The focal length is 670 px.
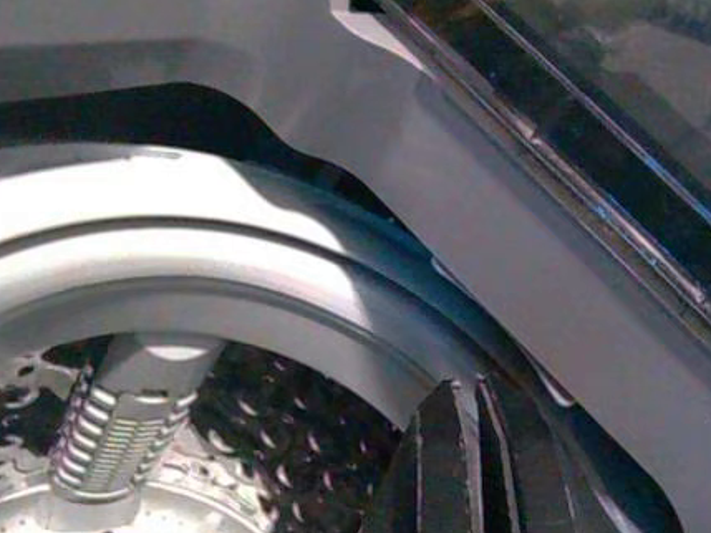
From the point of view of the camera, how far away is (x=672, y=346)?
0.247 metres

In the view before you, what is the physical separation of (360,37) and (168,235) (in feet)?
0.421

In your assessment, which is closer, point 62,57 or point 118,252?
point 62,57

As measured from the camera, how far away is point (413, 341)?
1.138 ft

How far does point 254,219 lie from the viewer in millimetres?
327

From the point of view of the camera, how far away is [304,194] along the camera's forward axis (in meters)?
0.337

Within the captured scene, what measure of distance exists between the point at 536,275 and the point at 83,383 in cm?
28.3

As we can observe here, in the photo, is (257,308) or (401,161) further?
(257,308)

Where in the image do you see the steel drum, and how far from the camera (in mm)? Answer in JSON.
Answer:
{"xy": [184, 467], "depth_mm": 598}

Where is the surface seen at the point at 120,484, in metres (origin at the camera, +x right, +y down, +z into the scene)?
(-0.192, 0.178, 0.546)

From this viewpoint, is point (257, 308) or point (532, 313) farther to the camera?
point (257, 308)

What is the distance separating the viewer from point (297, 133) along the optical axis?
31.5 centimetres

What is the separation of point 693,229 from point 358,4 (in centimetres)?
17.1

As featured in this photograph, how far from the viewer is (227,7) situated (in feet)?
0.897

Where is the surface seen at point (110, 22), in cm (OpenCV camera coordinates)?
(-8.7, -8.6, 24.8)

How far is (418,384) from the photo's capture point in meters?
0.363

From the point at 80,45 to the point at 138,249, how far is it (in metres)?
0.099

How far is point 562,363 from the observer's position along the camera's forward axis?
0.912 ft
